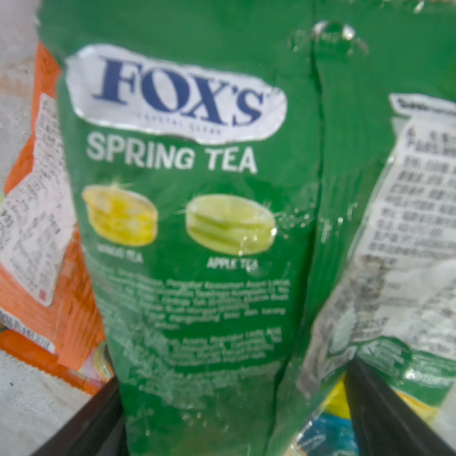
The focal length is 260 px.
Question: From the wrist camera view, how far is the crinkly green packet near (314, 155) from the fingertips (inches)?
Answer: My estimate: 3.0 inches.

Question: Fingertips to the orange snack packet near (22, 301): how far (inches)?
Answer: 3.4 inches.

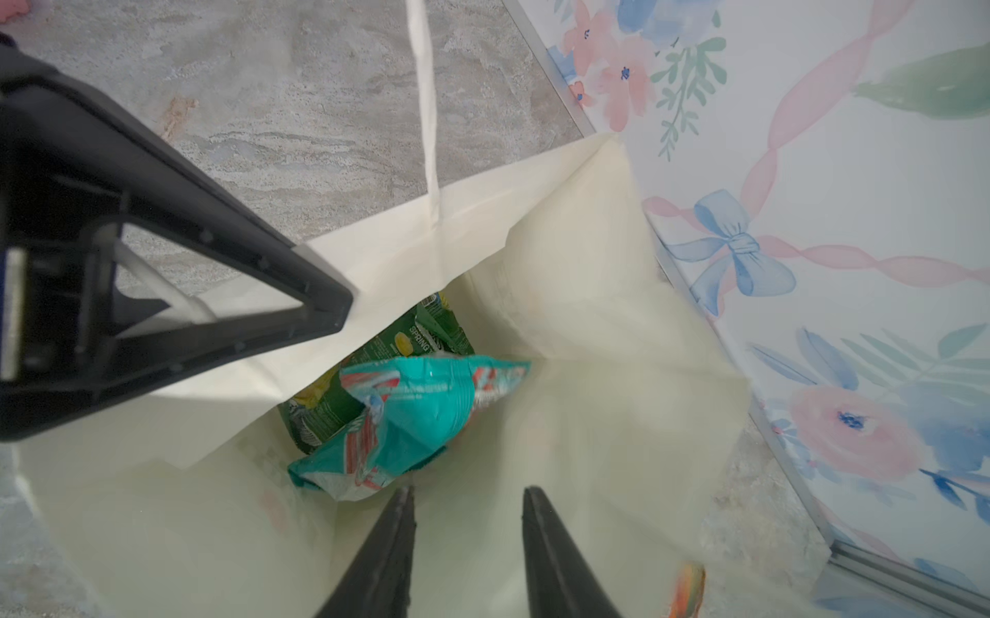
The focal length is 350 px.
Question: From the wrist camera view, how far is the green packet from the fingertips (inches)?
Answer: My estimate: 7.5 inches.

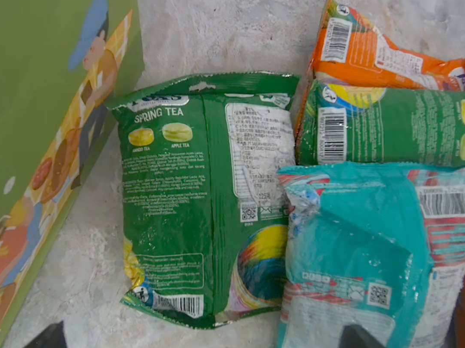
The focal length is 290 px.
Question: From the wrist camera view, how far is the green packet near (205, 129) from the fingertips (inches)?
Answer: My estimate: 4.5 inches.

